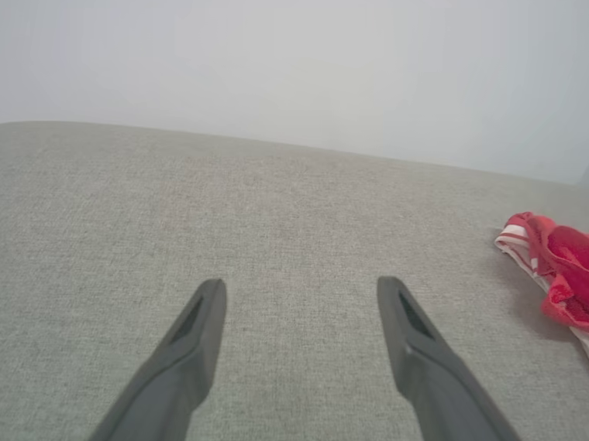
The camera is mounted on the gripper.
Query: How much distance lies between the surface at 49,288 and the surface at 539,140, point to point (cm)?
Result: 76.8 cm
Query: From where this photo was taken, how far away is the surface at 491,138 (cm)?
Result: 66.9 cm
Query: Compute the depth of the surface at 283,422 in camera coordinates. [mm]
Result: 179 mm
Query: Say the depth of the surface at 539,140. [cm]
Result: 67.5 cm
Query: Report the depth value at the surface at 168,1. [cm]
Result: 52.9 cm
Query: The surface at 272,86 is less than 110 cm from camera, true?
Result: yep
